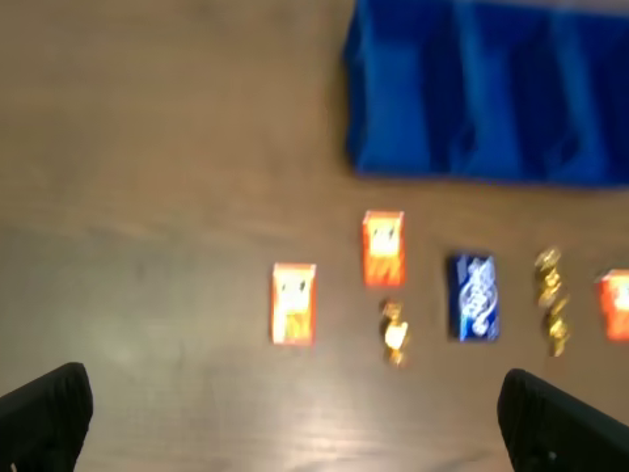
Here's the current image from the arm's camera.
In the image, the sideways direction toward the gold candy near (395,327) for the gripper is right.
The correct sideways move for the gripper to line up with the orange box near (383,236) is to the right.
